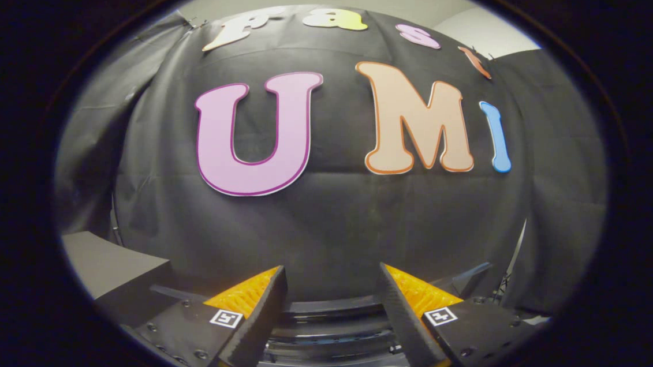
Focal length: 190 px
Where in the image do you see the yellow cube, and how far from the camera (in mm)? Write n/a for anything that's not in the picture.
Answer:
n/a
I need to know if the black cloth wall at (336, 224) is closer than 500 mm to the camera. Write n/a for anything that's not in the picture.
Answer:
Yes
